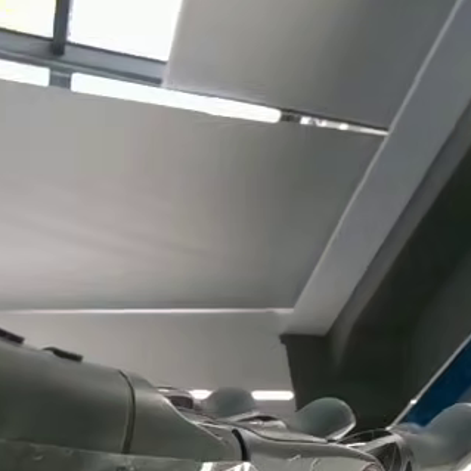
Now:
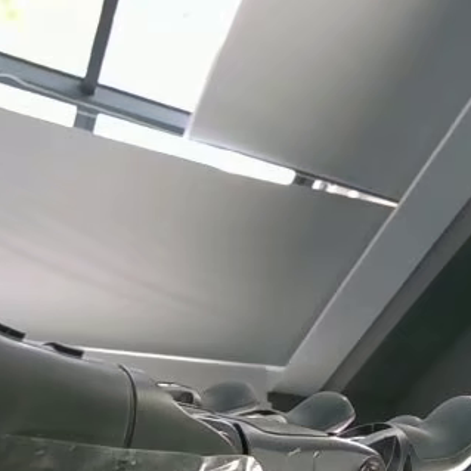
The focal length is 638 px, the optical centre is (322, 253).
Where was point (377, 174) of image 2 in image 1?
[362, 105]
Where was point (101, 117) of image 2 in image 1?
[75, 76]
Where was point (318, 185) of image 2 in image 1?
[306, 120]
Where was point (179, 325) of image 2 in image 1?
[184, 278]
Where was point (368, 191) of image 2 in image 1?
[357, 122]
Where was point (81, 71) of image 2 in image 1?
[49, 31]
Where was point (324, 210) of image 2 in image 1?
[314, 145]
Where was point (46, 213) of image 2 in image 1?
[35, 180]
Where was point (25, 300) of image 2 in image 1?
[28, 270]
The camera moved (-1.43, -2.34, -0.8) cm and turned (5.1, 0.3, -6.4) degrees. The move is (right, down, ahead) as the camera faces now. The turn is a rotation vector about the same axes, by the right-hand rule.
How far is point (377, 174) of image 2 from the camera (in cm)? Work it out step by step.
Match in image 1: (362, 105)
Lens distortion: small
Without the rotation = (362, 105) rotated by (-5.1, -0.3, 6.4) degrees = (371, 169)
Shift in x = 371 − 377 = -6 px, too small to triangulate
Depth by eye ≈ 207.7 cm
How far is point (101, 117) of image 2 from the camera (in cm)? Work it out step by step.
Match in image 1: (75, 76)
Lens distortion: small
Without the rotation = (75, 76) rotated by (-5.1, -0.3, 6.4) degrees = (94, 110)
Shift in x = 94 − 101 = -7 px, too small to triangulate
Depth by eye ≈ 202.0 cm
